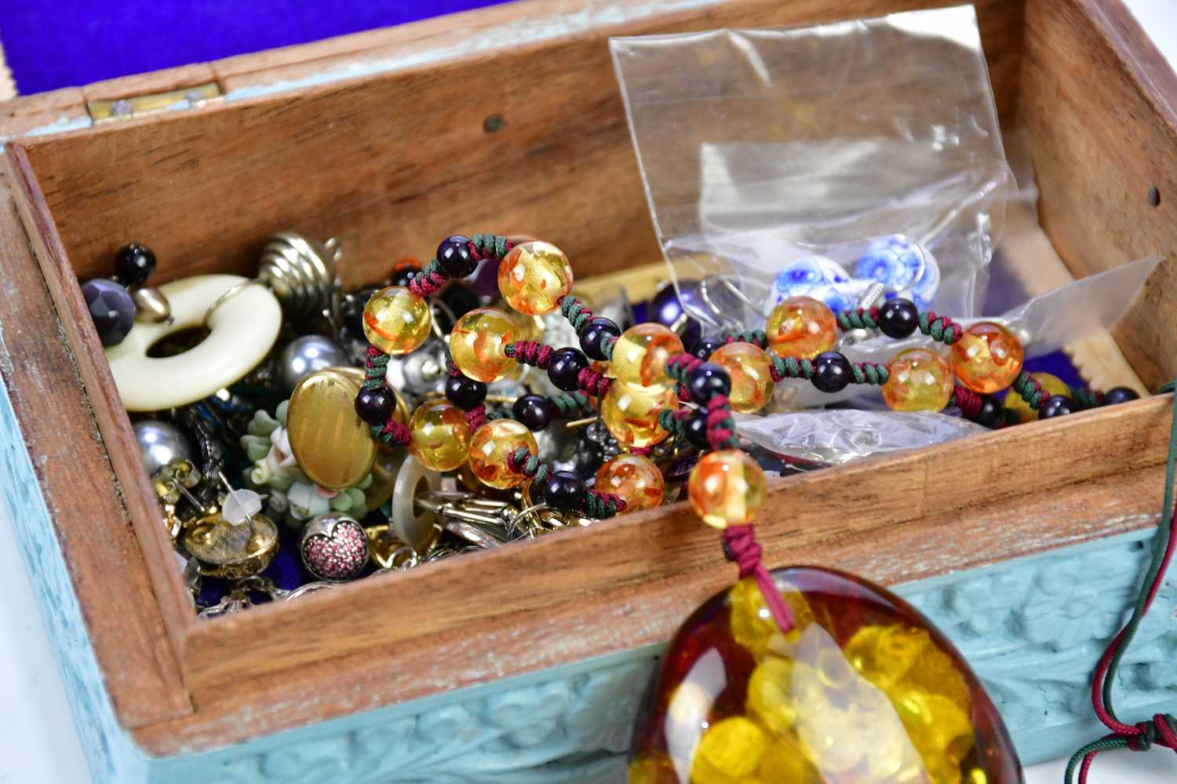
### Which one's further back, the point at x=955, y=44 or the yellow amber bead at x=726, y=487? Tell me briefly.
The point at x=955, y=44 is the more distant one.

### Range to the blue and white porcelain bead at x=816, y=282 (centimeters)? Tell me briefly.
33.4 cm or so.

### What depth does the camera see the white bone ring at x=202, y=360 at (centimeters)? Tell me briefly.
I'd estimate 32.1 cm.

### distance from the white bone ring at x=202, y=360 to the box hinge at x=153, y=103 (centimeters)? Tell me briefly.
The distance is about 4.5 cm.

